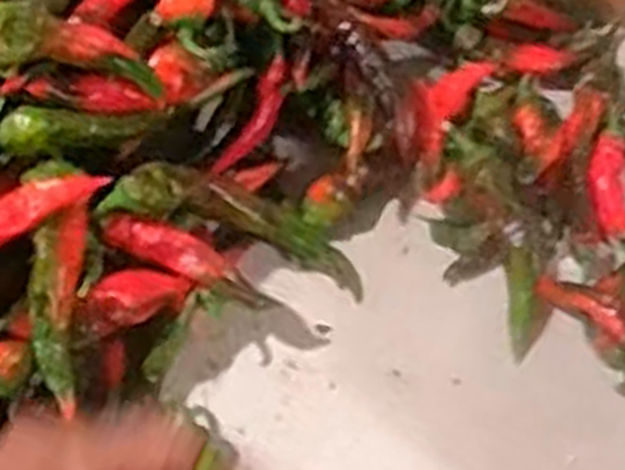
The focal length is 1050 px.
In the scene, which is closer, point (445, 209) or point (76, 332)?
point (76, 332)

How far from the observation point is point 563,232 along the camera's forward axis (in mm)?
643

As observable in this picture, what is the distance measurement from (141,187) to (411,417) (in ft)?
0.661

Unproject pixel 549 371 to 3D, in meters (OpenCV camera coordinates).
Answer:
(0.138, 0.080, 0.612)

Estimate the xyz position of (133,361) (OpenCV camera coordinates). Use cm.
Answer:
(-9.9, 7.0, 58.5)

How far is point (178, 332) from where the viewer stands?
1.905 ft

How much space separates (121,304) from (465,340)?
205 mm

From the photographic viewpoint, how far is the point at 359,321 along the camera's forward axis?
629mm

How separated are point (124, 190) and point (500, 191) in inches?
8.51

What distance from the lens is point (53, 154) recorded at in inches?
22.13

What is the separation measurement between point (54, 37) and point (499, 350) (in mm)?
306

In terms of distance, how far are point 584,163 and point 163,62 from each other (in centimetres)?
27.0

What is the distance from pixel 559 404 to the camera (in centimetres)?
60.4

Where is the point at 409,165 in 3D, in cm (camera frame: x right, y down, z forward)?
(5.8, -4.2, 62.5)

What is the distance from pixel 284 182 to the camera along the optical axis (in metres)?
0.642

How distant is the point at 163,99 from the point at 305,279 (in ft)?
0.470

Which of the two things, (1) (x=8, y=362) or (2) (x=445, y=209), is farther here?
(2) (x=445, y=209)

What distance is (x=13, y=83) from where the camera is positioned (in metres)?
0.525

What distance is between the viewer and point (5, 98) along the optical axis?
21.16 inches

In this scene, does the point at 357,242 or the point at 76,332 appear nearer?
the point at 76,332

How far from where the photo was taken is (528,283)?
2.015 ft
